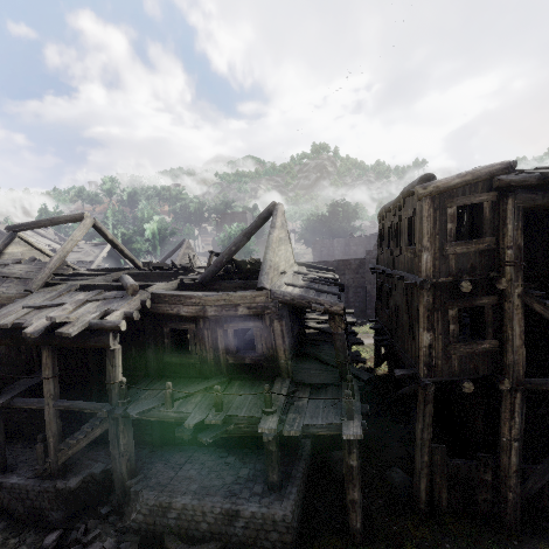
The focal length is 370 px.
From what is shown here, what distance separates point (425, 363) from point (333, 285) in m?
6.14

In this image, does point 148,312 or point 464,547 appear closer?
point 464,547

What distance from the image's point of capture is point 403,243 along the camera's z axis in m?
13.2

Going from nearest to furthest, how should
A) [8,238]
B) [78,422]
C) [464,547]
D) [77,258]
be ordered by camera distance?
[464,547] < [78,422] < [8,238] < [77,258]

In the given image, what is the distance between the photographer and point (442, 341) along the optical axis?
10.7 m

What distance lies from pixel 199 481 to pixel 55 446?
4841 mm

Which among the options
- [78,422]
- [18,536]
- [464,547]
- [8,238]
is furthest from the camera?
[8,238]

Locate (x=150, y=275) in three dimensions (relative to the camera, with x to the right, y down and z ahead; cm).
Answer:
(-675, 8, 2006)

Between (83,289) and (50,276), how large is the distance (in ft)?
5.17

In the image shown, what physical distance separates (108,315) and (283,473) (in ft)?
24.0

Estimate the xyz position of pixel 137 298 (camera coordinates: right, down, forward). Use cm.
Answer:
(-473, 85, 1271)

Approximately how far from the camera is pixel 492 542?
10.0 metres

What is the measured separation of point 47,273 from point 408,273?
1375cm

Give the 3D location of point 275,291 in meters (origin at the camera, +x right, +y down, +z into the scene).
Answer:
(0.01, 0.60, 12.46)

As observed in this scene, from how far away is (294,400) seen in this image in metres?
11.6

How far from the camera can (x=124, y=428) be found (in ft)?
36.6

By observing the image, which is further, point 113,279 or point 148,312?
point 113,279

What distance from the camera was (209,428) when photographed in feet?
34.4

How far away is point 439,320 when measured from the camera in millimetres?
10738

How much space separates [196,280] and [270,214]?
425cm

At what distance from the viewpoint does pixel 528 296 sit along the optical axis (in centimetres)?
1030

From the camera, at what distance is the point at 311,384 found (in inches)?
488

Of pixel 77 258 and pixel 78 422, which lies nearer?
pixel 78 422
